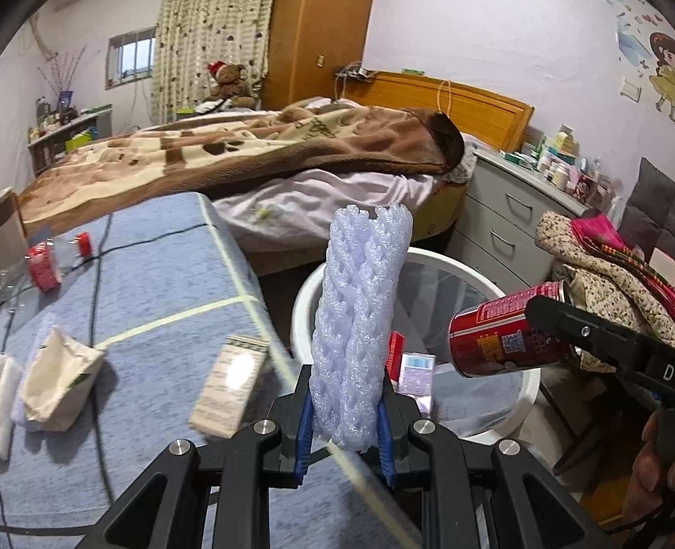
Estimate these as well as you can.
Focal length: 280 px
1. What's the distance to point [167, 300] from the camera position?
22.9cm.
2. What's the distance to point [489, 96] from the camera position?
94.7cm.
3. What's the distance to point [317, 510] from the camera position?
11.9cm.
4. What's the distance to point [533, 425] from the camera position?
63.7cm.
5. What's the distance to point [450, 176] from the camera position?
83.1cm.
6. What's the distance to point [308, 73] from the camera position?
162.2cm.
